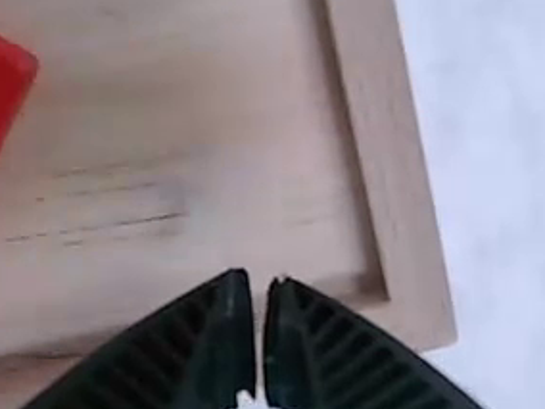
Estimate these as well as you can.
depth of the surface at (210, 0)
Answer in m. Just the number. 0.14
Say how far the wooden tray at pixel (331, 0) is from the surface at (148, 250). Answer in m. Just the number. 0.05
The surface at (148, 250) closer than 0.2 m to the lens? yes
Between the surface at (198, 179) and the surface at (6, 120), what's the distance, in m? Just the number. 0.03
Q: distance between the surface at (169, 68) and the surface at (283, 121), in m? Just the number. 0.02
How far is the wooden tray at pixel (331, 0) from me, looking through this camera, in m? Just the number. 0.14
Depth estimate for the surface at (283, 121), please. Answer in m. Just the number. 0.15
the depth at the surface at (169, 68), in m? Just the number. 0.14
